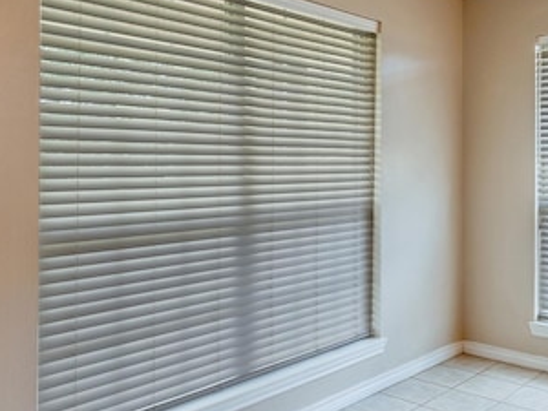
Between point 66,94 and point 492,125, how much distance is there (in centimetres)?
265

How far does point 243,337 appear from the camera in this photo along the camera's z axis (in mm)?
2793

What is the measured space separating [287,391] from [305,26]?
1.85 m

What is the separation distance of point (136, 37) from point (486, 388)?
8.78 ft

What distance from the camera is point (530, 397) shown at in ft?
10.3

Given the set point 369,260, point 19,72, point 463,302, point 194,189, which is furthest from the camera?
point 463,302

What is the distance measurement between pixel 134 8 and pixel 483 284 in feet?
9.18

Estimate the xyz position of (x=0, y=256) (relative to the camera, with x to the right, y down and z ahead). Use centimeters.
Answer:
(-87, 17, 212)

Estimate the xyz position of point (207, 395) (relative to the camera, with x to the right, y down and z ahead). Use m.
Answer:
(-0.27, 0.84, 2.68)

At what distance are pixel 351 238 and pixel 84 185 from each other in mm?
1499

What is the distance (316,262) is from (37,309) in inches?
53.5

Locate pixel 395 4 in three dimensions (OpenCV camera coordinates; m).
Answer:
(0.73, -1.20, 3.35)

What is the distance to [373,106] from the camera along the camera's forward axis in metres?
3.30

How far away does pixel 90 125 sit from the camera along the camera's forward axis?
230 centimetres

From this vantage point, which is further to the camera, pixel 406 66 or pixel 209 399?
pixel 406 66

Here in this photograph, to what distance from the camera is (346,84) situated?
317cm

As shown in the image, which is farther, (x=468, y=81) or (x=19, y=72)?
(x=468, y=81)

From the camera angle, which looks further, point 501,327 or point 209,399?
point 501,327

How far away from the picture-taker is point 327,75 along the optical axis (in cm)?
308

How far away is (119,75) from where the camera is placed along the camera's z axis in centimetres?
235

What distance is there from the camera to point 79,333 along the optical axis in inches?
91.3

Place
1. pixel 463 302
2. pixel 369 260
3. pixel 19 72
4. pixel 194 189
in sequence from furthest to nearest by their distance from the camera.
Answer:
pixel 463 302, pixel 369 260, pixel 194 189, pixel 19 72

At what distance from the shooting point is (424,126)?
141 inches
